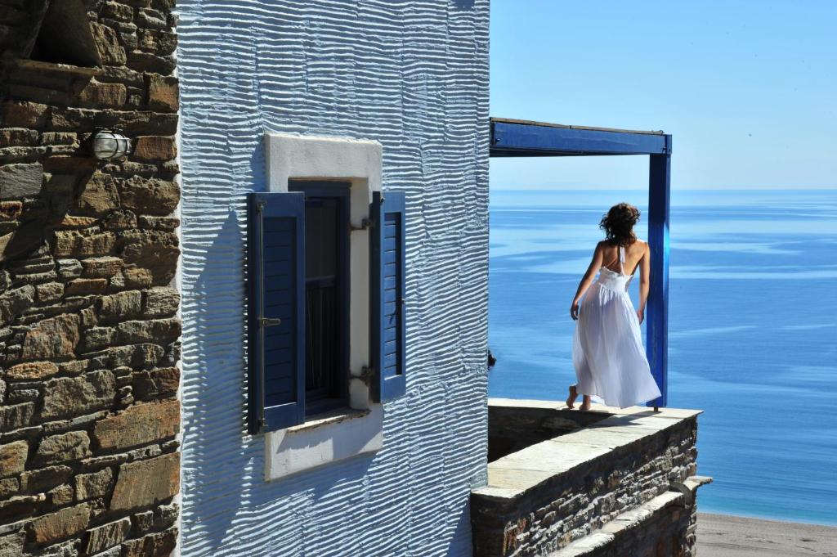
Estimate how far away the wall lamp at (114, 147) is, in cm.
491.8
